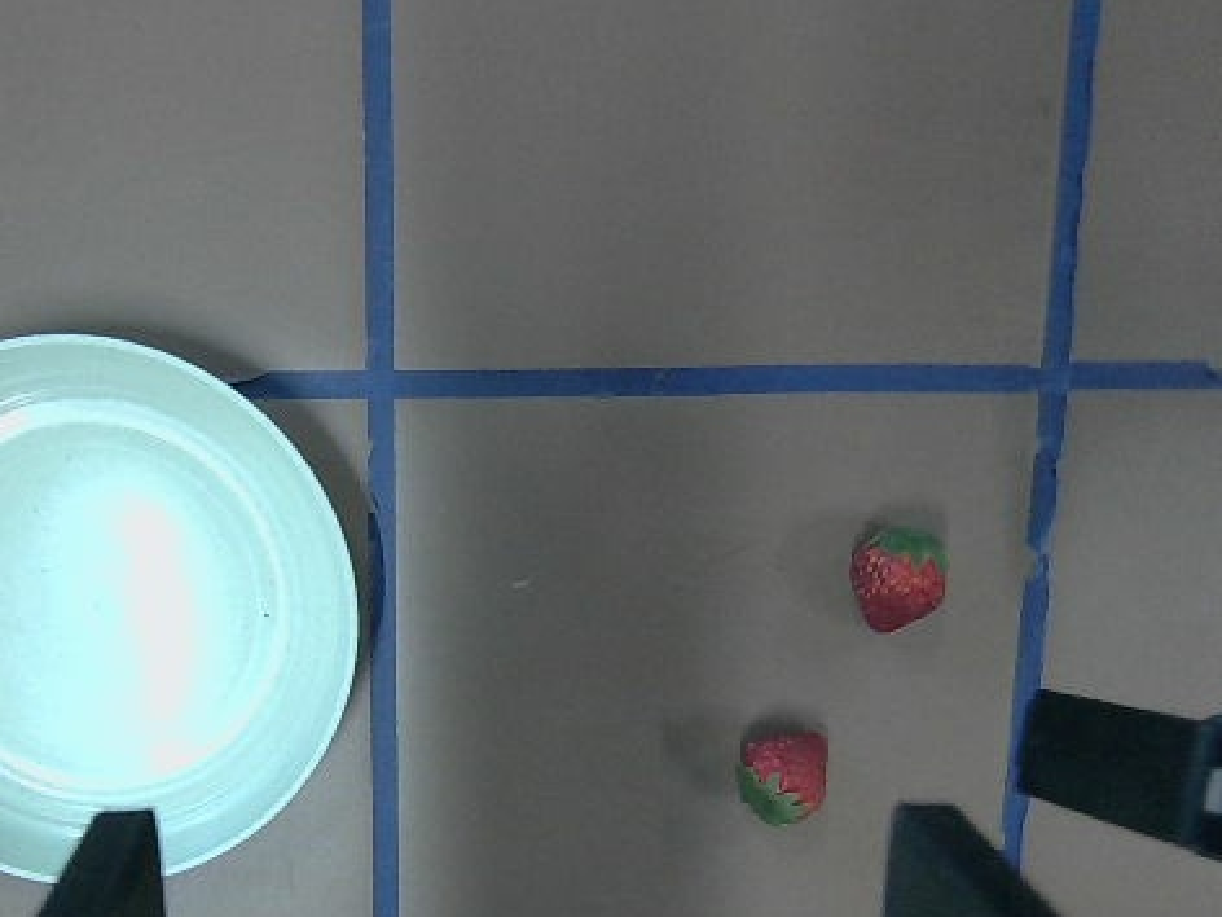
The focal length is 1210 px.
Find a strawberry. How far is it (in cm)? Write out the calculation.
Position in the image: (899, 568)
Opposite edges: (881, 528), (917, 617)
Size in pixels = sqrt((917 - 881)^2 + (617 - 528)^2) = 96 px
Real size ≈ 3.3 cm
Depth = focal length * real size / size in pixels = 1210 * 3.3 / 96 = 41.6 cm
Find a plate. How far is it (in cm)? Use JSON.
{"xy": [78, 591], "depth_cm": 44.0}
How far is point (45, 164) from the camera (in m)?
0.417
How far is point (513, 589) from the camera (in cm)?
44.2
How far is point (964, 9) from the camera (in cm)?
40.2
